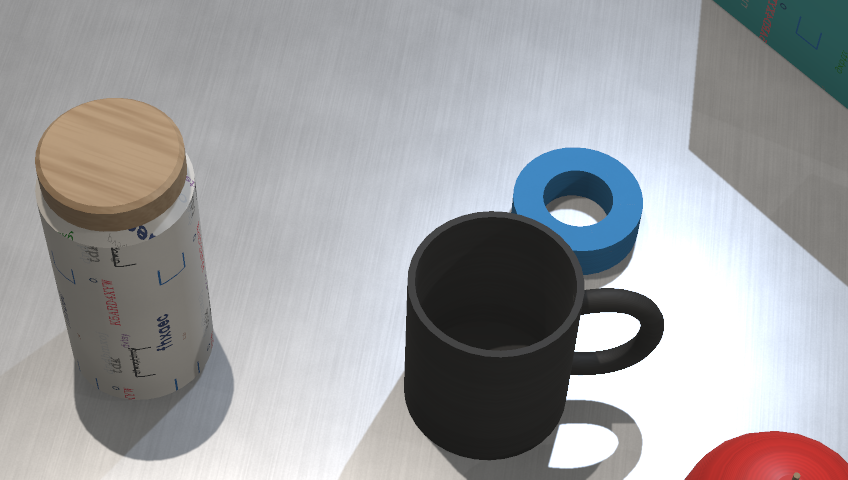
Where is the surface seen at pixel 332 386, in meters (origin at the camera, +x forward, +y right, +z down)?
(0.801, -0.040, 0.064)

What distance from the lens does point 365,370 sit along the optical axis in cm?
80.6

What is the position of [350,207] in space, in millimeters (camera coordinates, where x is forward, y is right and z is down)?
(858, -34, -15)

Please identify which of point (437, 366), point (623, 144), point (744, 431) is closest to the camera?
point (437, 366)

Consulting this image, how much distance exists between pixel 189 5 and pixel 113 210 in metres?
0.268

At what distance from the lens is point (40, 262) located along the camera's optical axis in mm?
835

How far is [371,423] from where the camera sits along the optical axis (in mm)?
790

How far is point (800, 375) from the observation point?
0.810m

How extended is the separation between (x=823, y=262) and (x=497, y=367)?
0.203 m

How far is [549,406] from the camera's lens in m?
0.765

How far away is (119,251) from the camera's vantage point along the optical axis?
69.9 centimetres

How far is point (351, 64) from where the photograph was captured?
0.909 metres

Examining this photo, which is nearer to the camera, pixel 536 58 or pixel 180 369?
pixel 180 369

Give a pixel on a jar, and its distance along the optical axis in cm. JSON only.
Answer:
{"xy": [126, 246], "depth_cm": 69.8}

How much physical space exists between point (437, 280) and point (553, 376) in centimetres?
6.8

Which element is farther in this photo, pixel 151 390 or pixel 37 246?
pixel 37 246

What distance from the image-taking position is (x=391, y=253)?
0.843 m
